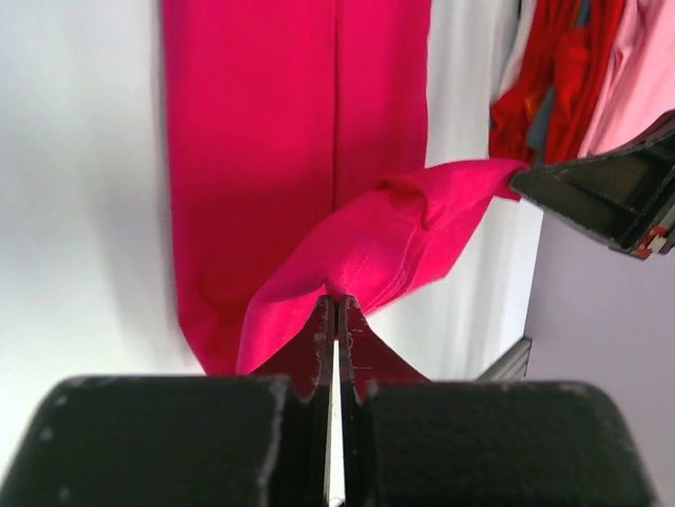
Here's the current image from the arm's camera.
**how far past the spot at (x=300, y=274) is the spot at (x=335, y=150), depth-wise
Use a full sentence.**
From the viewpoint, the spot at (x=335, y=150) is farther than the spot at (x=300, y=274) by approximately 11.5 centimeters.

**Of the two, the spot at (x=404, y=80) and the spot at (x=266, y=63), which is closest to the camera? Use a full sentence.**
Comparing the spot at (x=404, y=80) and the spot at (x=266, y=63), the smaller distance from the camera belongs to the spot at (x=266, y=63).

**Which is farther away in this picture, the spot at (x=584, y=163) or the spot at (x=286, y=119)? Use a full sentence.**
Between the spot at (x=584, y=163) and the spot at (x=286, y=119), the more distant from the lens is the spot at (x=584, y=163).

